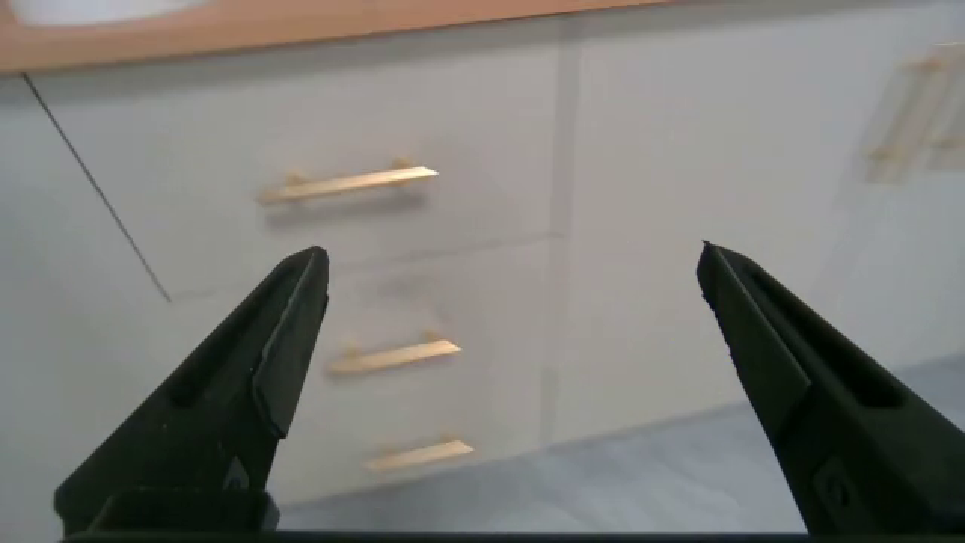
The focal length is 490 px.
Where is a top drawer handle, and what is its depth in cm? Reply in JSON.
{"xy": [303, 189], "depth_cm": 42.0}
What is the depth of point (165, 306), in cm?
46.3
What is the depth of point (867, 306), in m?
0.725
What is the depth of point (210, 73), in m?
0.348
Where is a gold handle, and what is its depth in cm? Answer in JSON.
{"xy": [356, 362], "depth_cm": 55.5}
